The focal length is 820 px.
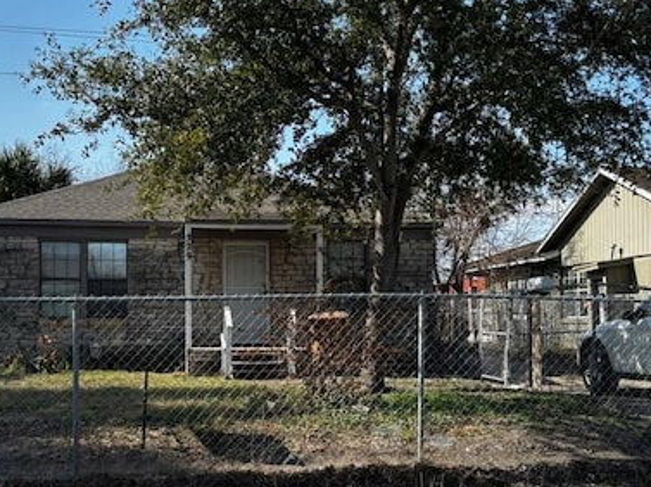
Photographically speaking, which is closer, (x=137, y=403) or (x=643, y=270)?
(x=137, y=403)

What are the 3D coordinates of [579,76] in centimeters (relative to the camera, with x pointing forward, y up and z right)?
(997, 192, 292)

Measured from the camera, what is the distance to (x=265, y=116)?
33.2ft

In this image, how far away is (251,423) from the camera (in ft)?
28.4

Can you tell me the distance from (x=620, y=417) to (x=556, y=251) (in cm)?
1981

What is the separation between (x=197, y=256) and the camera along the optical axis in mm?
16991

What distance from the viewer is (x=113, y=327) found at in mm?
16510

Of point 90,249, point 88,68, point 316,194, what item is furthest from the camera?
point 90,249

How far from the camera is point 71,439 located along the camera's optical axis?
7.69 meters

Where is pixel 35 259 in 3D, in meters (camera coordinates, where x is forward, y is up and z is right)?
(16.22, -0.33, -5.85)

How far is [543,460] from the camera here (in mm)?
7380

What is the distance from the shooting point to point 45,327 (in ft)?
53.5

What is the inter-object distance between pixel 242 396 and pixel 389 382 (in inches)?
99.5

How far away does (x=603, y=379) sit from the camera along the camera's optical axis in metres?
12.6

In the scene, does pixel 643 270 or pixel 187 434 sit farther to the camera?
pixel 643 270

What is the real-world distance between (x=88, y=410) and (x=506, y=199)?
6.67 metres

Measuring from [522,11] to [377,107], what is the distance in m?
2.28

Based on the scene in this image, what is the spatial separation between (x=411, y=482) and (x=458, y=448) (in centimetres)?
95

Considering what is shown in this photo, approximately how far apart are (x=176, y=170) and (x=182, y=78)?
1.14 metres

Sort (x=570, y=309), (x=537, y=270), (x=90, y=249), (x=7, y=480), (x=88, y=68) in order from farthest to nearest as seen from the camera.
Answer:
(x=537, y=270) → (x=570, y=309) → (x=90, y=249) → (x=88, y=68) → (x=7, y=480)

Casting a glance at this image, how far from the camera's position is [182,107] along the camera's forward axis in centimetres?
997

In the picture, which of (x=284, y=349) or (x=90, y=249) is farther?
(x=90, y=249)

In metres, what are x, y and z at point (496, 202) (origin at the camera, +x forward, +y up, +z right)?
(13.53, 0.64, 2.71)
